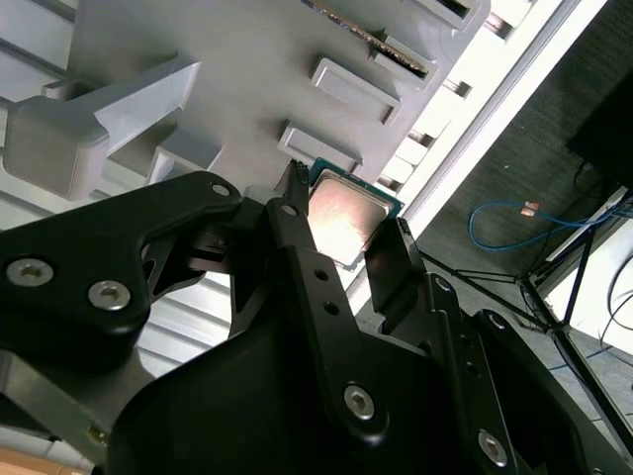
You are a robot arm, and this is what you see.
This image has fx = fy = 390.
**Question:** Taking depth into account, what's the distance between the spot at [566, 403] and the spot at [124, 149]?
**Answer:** The distance is about 11.5 inches.

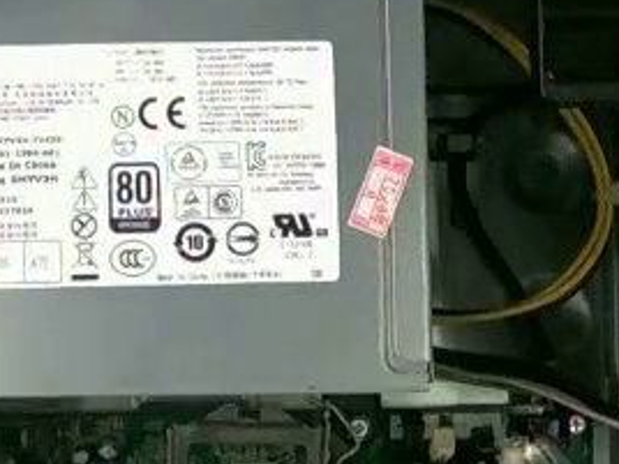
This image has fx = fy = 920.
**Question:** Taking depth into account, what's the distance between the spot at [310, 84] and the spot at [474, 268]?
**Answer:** The distance is about 6.8 inches.

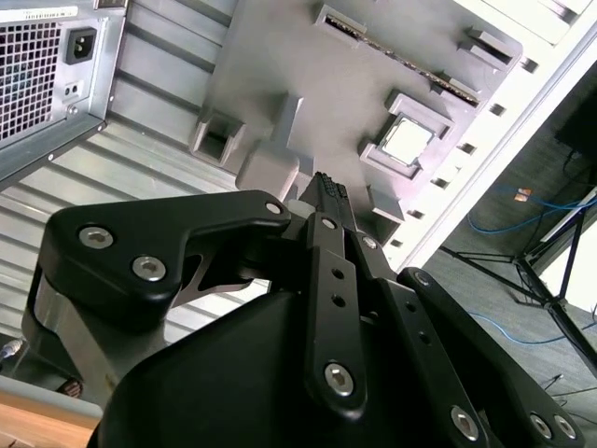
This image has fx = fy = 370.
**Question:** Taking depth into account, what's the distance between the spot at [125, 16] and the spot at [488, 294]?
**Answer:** The distance is about 64.0 inches.

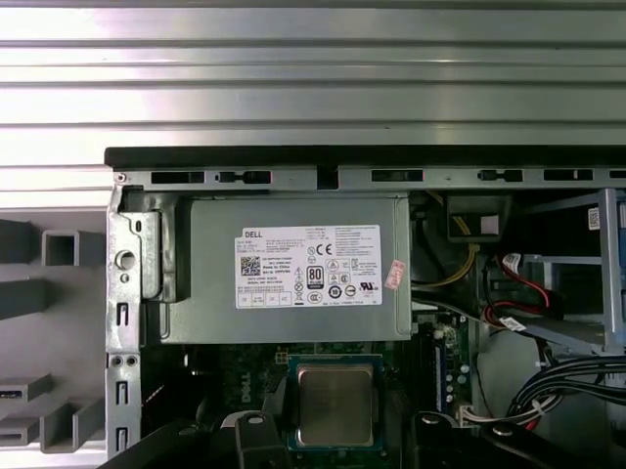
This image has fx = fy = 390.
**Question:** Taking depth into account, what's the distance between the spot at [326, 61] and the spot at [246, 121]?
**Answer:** The distance is about 3.8 inches.

